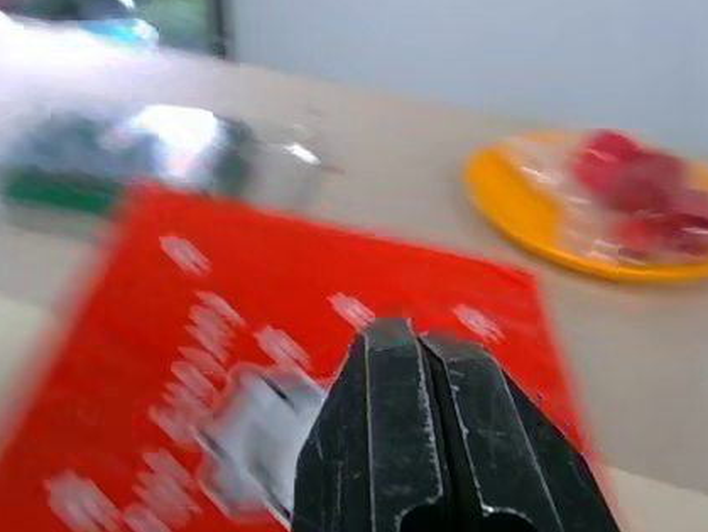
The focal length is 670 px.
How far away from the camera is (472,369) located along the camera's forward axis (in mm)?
77

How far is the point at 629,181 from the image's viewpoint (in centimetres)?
41.7

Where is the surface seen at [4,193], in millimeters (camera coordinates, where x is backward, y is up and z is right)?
(-449, 48, -232)

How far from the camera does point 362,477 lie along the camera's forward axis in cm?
6.3

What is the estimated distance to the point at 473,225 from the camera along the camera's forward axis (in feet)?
1.455

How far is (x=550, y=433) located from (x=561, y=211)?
37.2cm

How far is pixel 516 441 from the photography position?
6.7 cm

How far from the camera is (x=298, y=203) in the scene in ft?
1.486

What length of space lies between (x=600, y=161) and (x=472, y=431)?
1.315 ft

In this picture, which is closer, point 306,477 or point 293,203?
point 306,477

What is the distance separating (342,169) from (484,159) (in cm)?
10.4

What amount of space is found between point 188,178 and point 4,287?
133 millimetres

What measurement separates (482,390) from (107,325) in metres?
0.148

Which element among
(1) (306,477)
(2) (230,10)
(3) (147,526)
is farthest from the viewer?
(2) (230,10)

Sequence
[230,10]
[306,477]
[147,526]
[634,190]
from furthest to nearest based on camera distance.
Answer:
[230,10] → [634,190] → [147,526] → [306,477]

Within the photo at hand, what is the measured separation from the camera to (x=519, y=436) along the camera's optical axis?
6.8 cm

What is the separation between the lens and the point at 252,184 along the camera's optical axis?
1.539 ft

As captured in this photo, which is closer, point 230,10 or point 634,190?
point 634,190

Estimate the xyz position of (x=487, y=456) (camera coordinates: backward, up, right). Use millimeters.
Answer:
(-65, -19, 13)

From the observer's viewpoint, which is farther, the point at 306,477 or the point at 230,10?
the point at 230,10

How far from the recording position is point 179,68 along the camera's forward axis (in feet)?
2.322

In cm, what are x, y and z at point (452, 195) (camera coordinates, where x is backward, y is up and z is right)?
(-47.8, 5.0, 7.0)

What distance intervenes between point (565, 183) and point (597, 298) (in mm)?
87
